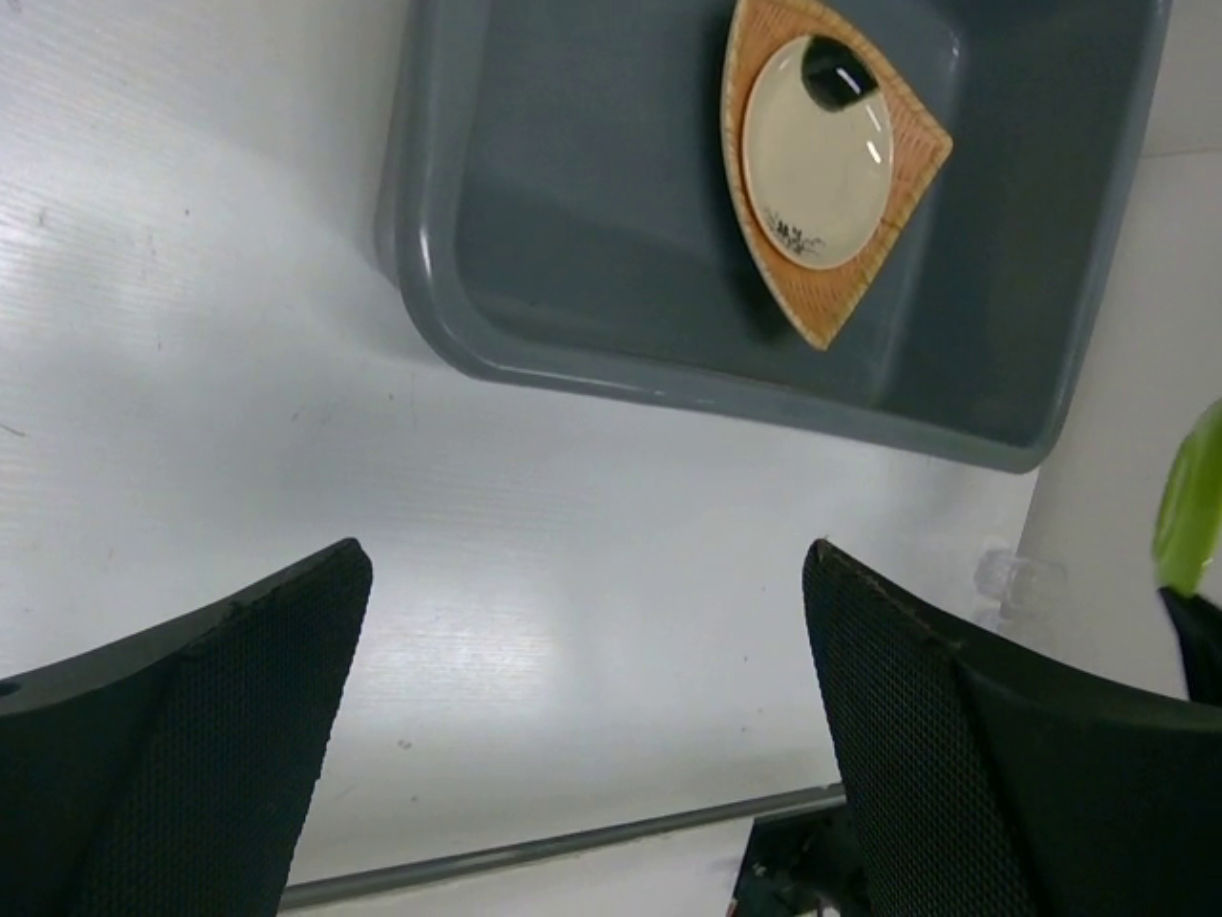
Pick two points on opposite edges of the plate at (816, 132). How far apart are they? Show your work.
True span ≈ 14.5 cm
Edge pixels: (818, 37), (818, 268)
Apparent span = 268 - 37 = 231 px
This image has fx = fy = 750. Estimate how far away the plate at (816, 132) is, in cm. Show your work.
Distance = focal length * true span / apparent span = 750 * 14.5 / 231 = 47.1 cm
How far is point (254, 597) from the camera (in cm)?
10.9
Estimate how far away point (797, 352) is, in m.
0.56
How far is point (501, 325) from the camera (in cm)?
42.4
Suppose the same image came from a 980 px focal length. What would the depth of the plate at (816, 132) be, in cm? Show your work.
Distance = focal length * true span / apparent span = 980 * 14.5 / 231 = 61.5 cm
